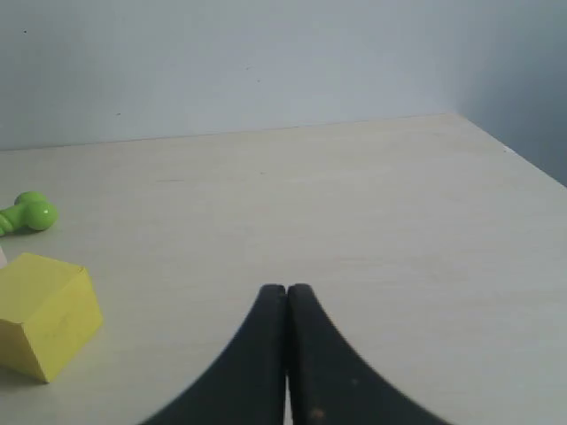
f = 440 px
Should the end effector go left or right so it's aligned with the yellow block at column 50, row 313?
Left, judging by the image.

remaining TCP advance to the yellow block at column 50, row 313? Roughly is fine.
The yellow block at column 50, row 313 is 6 in ahead.

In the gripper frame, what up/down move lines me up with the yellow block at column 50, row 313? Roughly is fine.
Go 4 in down.

